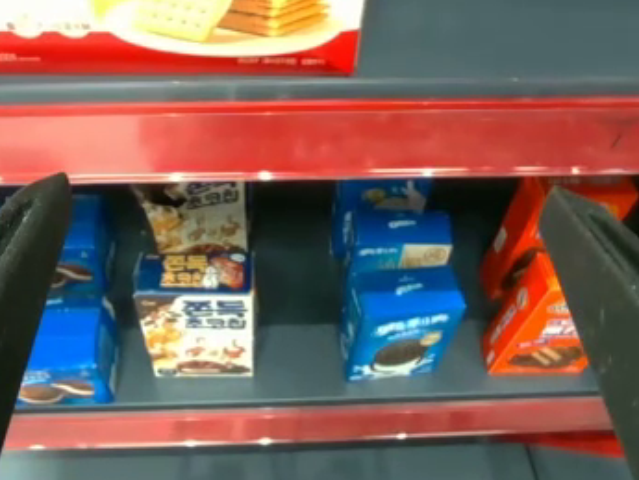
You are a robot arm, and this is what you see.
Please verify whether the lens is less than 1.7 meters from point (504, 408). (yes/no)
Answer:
yes
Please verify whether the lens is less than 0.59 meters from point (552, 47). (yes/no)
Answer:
yes
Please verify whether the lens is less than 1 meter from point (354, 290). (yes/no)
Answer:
yes
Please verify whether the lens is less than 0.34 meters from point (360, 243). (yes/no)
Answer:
no
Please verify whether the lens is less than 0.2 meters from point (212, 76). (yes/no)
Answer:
no
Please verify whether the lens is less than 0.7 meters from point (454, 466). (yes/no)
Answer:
no
